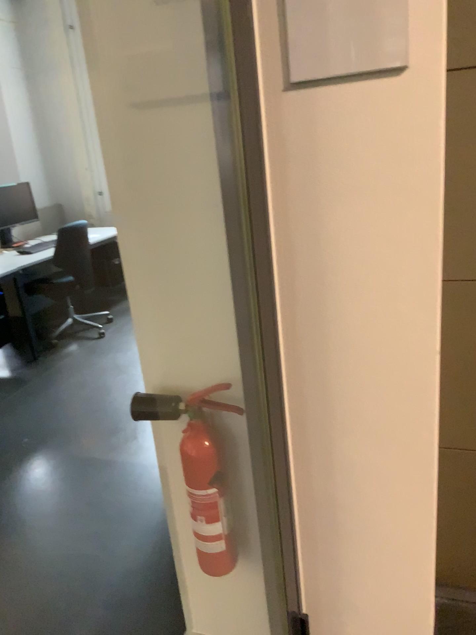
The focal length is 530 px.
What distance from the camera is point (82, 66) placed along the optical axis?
6.76ft

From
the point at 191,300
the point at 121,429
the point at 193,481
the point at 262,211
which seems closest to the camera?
the point at 262,211

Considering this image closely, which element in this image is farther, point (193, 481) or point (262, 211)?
point (193, 481)

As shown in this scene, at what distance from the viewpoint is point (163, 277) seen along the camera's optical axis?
4.03 feet

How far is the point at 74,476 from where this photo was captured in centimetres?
257

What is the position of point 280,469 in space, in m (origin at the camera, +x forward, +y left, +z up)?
(1.30, -0.11, -0.39)

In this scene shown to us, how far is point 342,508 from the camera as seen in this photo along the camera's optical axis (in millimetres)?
1289

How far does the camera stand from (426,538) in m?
1.26

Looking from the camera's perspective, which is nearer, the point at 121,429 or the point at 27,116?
the point at 27,116

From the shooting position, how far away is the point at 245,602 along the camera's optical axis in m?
1.50

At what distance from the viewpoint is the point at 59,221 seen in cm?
232

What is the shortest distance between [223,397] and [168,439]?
0.69 ft

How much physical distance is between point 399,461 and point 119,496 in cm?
158

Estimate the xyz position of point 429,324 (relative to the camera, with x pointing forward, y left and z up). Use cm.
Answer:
(107, -39, -3)

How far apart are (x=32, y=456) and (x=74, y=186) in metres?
1.45

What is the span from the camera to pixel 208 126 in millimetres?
1090

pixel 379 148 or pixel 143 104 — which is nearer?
pixel 379 148

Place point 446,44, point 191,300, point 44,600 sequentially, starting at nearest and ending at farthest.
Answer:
point 191,300 → point 446,44 → point 44,600

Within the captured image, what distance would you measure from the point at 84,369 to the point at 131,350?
0.30 meters

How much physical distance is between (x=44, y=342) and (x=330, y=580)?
1.75m

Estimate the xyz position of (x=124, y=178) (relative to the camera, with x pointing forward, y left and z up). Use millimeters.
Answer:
(1187, 253, 295)

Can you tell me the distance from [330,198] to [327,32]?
296 millimetres

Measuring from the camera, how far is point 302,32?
964 millimetres
